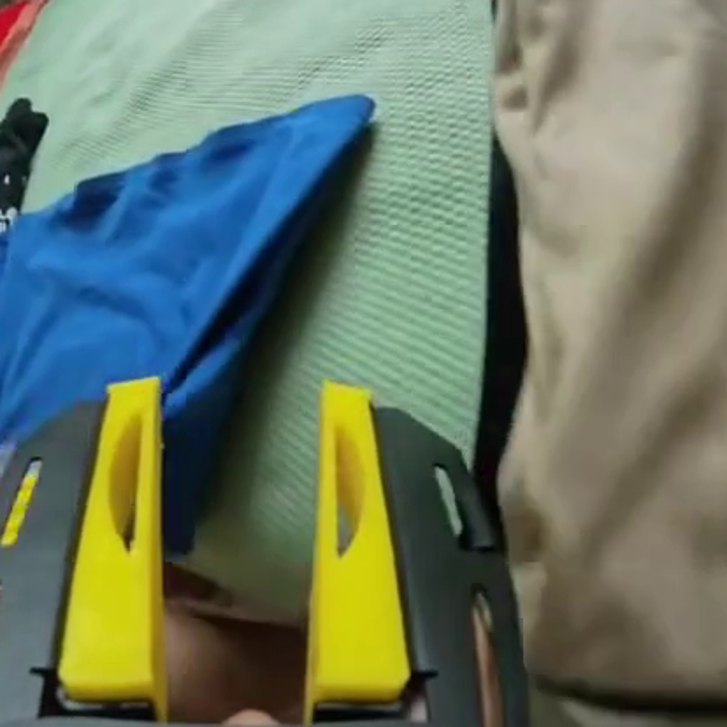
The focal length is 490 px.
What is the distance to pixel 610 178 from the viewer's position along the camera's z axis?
11.8cm

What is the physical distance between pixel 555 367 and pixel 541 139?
6.9 cm

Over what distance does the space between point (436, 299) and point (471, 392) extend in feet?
0.192

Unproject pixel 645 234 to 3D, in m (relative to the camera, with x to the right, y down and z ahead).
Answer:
(0.069, -0.031, 0.110)

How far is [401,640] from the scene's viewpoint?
2.59 inches

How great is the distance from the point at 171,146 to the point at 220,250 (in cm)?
17.6

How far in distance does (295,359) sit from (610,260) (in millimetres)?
229

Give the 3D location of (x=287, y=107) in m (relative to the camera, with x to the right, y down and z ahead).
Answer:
(-0.056, -0.218, 0.386)

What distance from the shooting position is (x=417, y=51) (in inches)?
13.40

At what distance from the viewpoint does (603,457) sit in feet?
0.355

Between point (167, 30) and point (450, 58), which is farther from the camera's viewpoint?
point (167, 30)

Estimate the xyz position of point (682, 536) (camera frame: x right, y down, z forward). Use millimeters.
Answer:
(81, 39, 105)

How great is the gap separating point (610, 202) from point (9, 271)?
0.650 meters

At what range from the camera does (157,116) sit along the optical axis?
1.585 feet

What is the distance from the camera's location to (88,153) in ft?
1.732

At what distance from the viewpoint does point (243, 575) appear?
323mm

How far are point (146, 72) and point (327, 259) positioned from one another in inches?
16.87

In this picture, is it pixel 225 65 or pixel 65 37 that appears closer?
pixel 225 65

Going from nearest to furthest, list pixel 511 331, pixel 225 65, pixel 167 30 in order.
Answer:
pixel 511 331, pixel 225 65, pixel 167 30

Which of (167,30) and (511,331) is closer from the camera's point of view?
(511,331)

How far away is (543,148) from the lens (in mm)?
139

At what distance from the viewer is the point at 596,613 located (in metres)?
0.110

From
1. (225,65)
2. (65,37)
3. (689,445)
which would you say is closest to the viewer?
(689,445)
